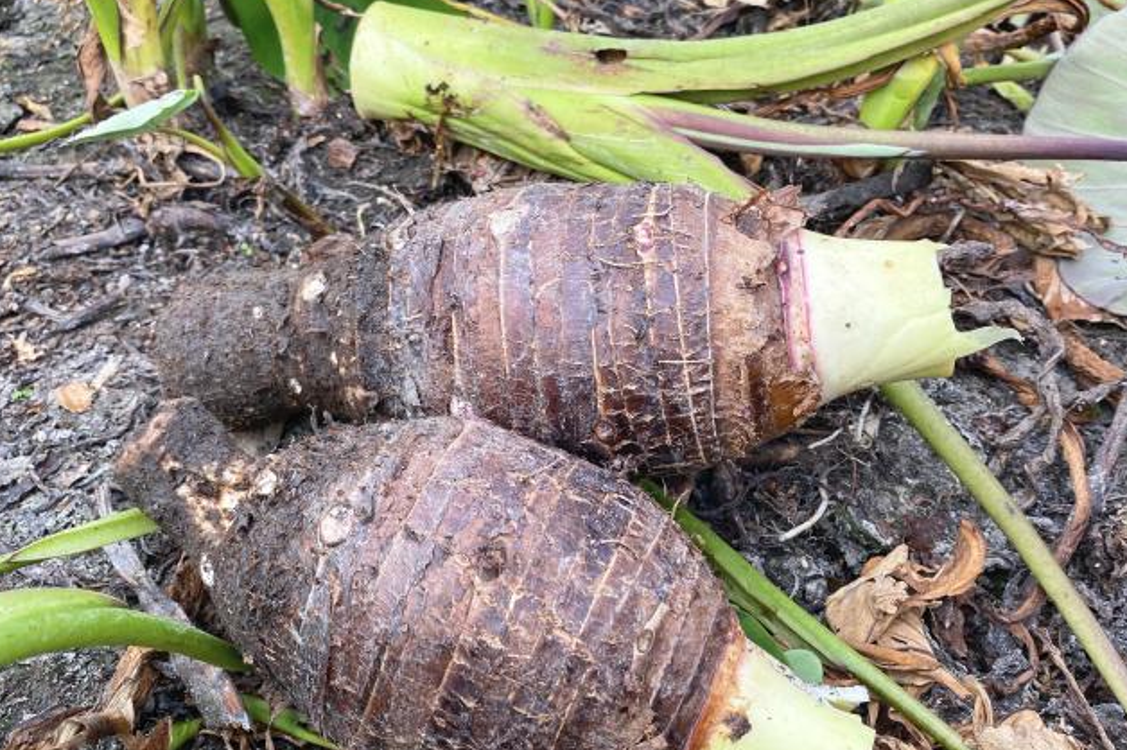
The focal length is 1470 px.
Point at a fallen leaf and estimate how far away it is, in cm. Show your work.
Position in the image: (903, 609)
Edges: (867, 655), (975, 528)
Apparent size = sqrt((975 - 867)^2 + (655 - 528)^2) = 167 px
Physical size: about 5.6 cm
Depth = focal length * physical size / apparent size = 1470 * 5.6 / 167 = 49.3 cm
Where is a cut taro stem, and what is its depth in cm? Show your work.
Position in the image: (873, 313)
Edges: (783, 279), (1014, 338)
Apparent size = sqrt((1014 - 783)^2 + (338 - 279)^2) = 238 px
Physical size: about 7.9 cm
Depth = focal length * physical size / apparent size = 1470 * 7.9 / 238 = 48.8 cm
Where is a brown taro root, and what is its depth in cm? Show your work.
Position in the image: (573, 320)
Edges: (157, 334), (996, 334)
Apparent size = 996 - 157 = 839 px
Physical size: about 27.8 cm
Depth = focal length * physical size / apparent size = 1470 * 27.8 / 839 = 48.7 cm
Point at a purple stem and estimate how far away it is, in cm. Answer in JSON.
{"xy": [912, 140], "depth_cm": 53.0}
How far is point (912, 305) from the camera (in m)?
0.480
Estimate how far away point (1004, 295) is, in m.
0.606
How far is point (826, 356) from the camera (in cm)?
48.4
